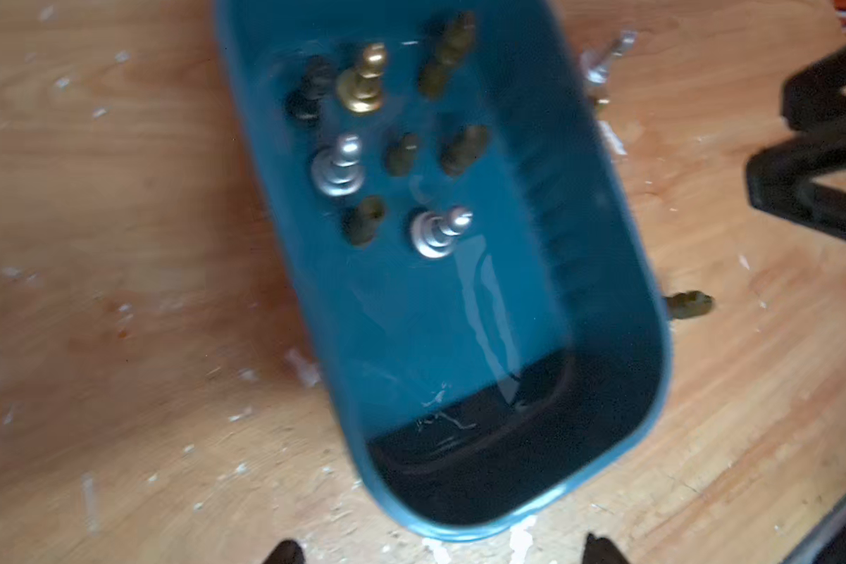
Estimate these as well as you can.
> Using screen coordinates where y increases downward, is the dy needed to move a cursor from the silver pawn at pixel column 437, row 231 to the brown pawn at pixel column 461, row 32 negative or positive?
negative
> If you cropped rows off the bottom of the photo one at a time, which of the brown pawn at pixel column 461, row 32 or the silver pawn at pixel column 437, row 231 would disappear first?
the silver pawn
